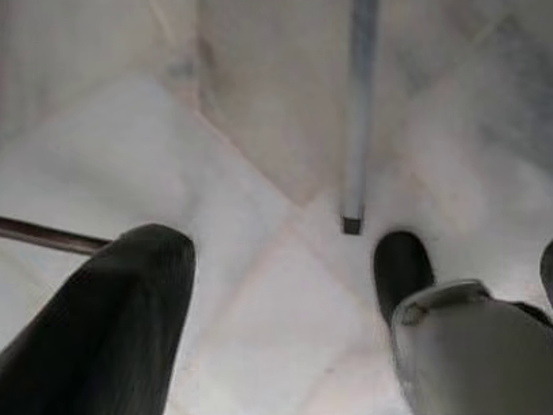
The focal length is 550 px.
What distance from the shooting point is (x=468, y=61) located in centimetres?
60.5

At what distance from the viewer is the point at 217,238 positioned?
2.123ft

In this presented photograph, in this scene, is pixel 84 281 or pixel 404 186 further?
pixel 404 186

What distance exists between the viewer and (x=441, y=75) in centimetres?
61.0

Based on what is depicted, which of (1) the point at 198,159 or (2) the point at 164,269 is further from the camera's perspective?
(1) the point at 198,159

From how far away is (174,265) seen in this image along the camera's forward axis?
91 millimetres

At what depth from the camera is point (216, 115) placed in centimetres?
64.5

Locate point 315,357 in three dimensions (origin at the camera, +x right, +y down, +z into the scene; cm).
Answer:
(4.5, 17.5, 63.4)

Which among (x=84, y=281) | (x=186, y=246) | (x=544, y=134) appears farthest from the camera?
(x=544, y=134)

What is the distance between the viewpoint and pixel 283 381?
2.099ft

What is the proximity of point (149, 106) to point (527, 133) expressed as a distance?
0.437m

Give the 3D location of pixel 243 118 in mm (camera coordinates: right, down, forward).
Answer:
(-37, -102, 640)

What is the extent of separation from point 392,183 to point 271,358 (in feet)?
0.812

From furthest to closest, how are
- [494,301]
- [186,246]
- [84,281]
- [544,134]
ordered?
[544,134] > [494,301] > [186,246] > [84,281]

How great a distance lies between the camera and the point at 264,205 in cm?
63.9

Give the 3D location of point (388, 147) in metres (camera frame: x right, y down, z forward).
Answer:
(0.128, -0.069, 0.619)

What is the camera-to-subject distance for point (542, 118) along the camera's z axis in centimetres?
59.5

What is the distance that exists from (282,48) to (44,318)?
1.957 ft

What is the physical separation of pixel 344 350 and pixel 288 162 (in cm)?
22.8

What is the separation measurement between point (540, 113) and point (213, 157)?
1.239 ft

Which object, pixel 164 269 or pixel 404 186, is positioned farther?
pixel 404 186

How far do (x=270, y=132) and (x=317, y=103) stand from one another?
6.3 centimetres

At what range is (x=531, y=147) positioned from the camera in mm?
598
